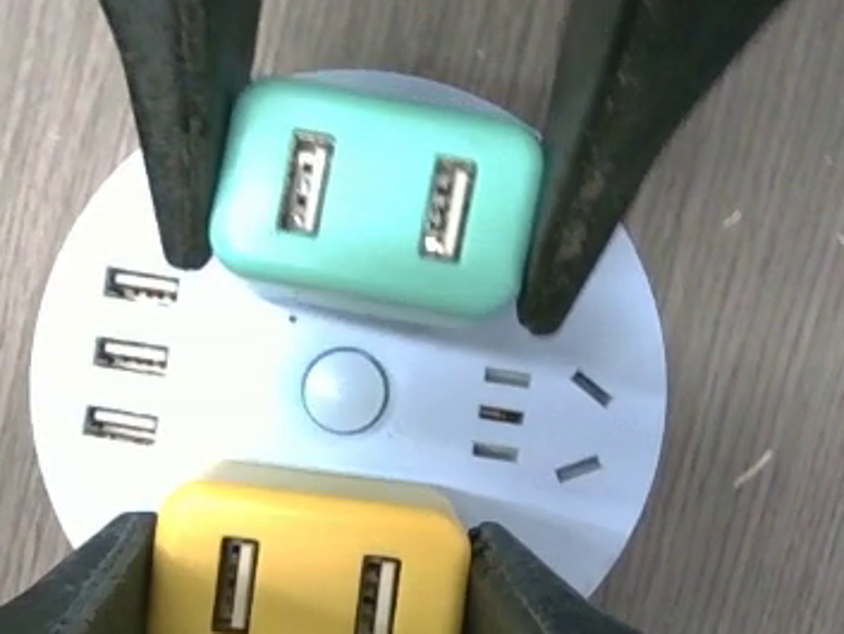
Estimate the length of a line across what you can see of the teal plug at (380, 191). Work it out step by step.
Physical size ≈ 3.8 cm
Edge pixels: (225, 159), (532, 222)
Size in the image = √((532 - 225)² + (222 - 159)²) = 313 px
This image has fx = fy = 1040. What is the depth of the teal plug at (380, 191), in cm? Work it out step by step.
Depth = focal length · physical size / size in the image = 1040 · 3.8 / 313 = 12.6 cm
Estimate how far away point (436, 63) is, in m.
0.20
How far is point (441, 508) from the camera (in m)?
0.14
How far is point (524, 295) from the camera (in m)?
0.13
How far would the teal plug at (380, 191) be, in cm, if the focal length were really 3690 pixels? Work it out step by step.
Depth = focal length · physical size / size in the image = 3690 · 3.8 / 313 = 44.8 cm
